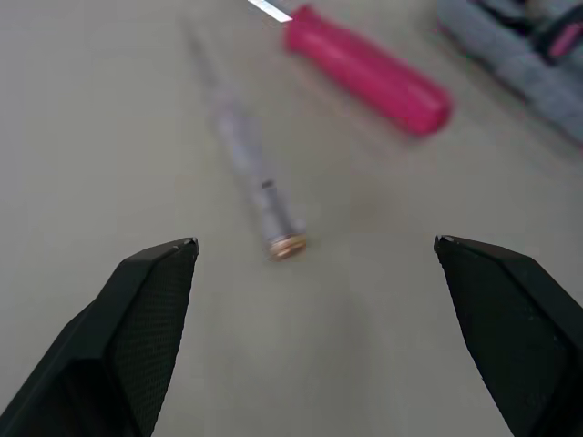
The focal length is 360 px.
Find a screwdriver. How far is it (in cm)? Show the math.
Position in the image: (395, 90)
Edge pixels: (334, 80), (363, 37)
Span in pixels = √((363 - 334)² + (80 - 37)²) = 52 px
True span ≈ 2.5 cm
Depth = focal length × true span / span in pixels = 360 × 2.5 / 52 = 17.3 cm
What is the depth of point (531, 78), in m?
0.191
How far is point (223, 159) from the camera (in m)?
0.155
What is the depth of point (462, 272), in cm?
8.8
